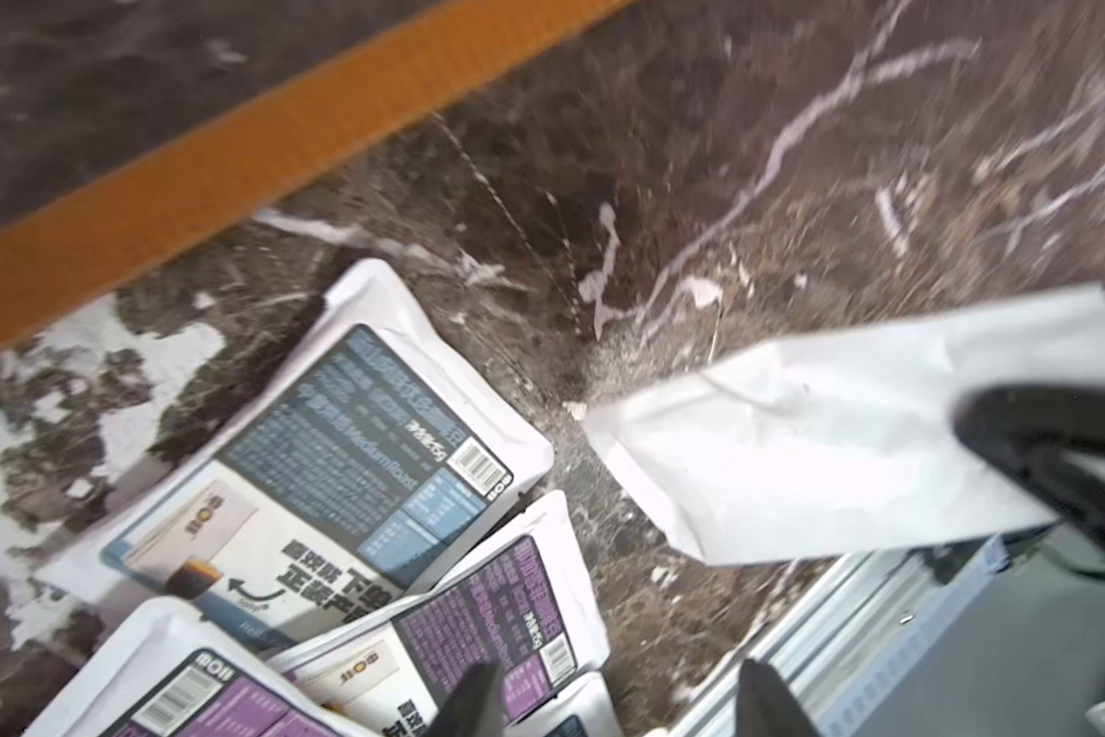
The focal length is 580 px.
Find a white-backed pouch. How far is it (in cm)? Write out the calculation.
Position in the image: (353, 482)
Opposite edges: (222, 430), (389, 601)
Span in pixels = sqrt((389 - 222)^2 + (601 - 430)^2) = 239 px
Physical span ≈ 7.7 cm
Depth = focal length * physical span / span in pixels = 580 * 7.7 / 239 = 18.7 cm
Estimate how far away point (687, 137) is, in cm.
22.0
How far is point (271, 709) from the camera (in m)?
0.183
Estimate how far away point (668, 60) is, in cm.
20.9
